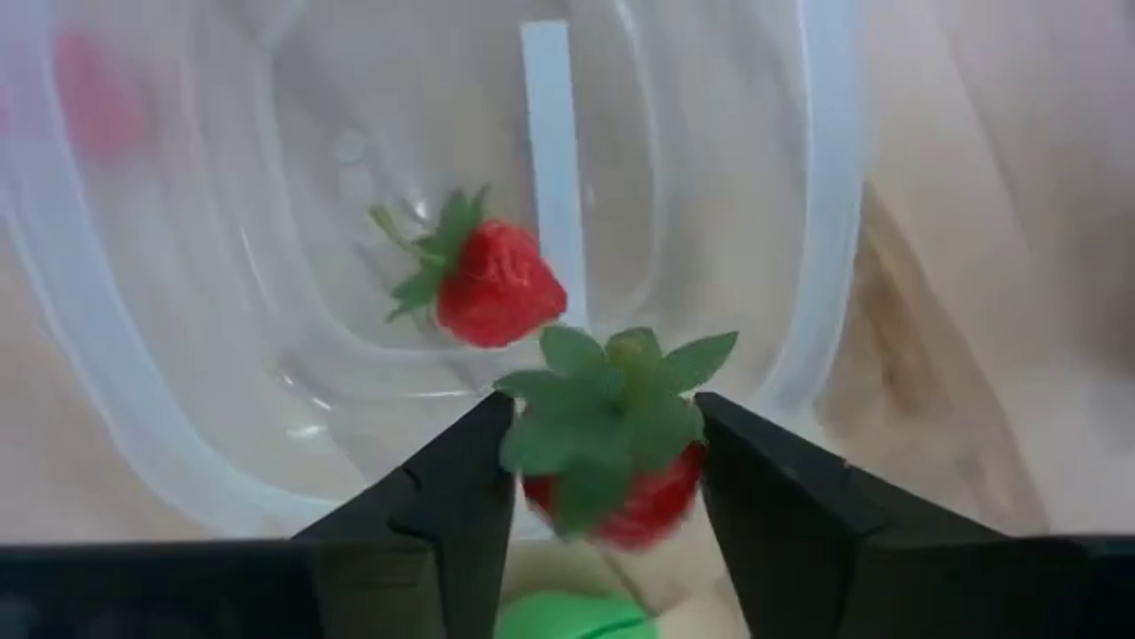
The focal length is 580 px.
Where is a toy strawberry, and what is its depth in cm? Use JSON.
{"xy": [486, 277], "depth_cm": 14.6}
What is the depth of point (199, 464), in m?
0.18
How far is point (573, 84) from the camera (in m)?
0.16
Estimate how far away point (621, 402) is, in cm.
9.5
